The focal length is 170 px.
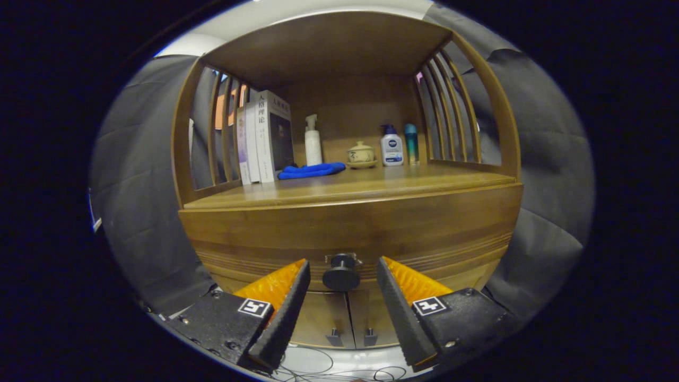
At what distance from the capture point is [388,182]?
0.205 m

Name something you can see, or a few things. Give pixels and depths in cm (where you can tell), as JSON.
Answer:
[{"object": "small lidded ceramic cup", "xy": [361, 155], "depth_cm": 42.3}, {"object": "counter", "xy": [371, 186]}, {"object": "white lotion bottle", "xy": [392, 146], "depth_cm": 45.0}, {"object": "white pump bottle", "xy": [312, 142], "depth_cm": 44.9}]

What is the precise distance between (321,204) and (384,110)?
1.475ft

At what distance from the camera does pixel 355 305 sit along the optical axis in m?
0.188

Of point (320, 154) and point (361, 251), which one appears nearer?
point (361, 251)

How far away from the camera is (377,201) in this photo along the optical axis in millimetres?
161

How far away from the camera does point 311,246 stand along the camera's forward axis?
0.177 metres

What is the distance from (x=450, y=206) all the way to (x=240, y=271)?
30.1cm

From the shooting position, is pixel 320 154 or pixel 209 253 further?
pixel 320 154

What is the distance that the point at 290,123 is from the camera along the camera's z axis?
0.473 meters

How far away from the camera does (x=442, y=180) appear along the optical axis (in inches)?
7.40

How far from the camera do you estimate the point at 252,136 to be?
0.343m

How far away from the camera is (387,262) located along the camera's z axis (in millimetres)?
136

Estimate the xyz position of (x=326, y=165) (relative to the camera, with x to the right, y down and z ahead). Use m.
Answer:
(-0.040, -0.074, 0.379)

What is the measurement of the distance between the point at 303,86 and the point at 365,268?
597 millimetres

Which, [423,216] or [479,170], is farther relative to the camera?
[479,170]

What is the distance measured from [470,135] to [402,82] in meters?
0.340

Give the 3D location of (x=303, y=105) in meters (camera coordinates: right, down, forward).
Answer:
(-0.131, -0.324, 0.464)
